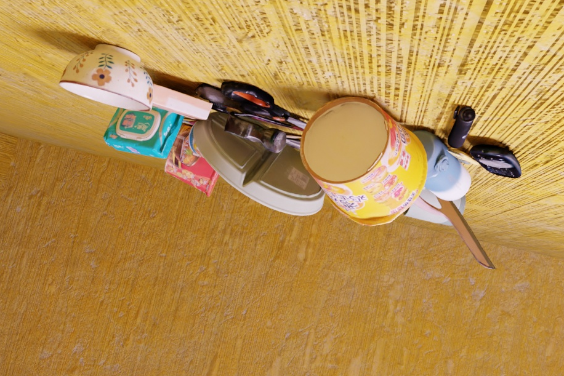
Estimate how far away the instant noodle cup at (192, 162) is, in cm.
118.7
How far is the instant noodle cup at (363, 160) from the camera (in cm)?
67.6
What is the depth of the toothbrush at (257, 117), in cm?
88.2
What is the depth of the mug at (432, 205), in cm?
113.4
